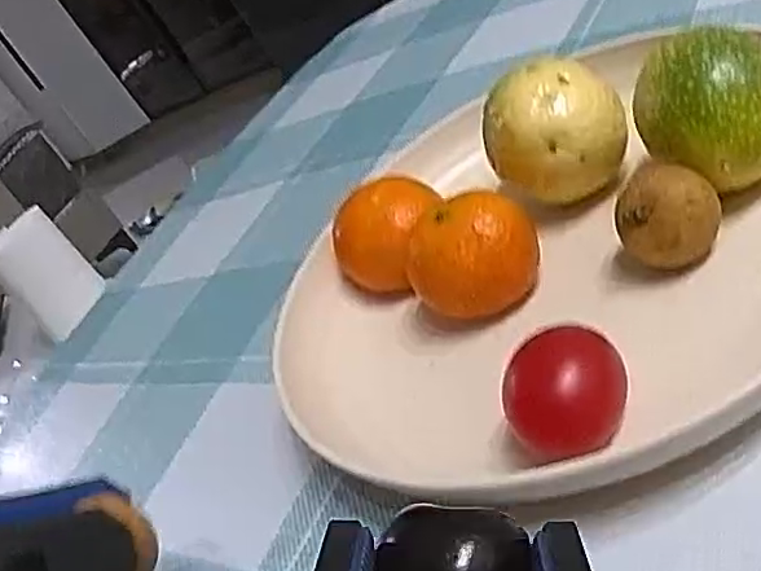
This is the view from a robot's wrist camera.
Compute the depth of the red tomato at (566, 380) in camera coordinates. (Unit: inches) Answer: 6.8 in.
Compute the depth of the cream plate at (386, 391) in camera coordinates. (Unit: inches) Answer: 9.4 in.
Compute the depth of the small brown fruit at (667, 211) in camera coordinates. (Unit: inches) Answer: 7.7 in.
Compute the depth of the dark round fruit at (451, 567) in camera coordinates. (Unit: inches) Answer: 4.7 in.
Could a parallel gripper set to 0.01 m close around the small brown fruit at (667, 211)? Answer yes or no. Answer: No.
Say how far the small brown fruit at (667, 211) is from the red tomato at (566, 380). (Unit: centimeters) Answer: 5.7 cm.
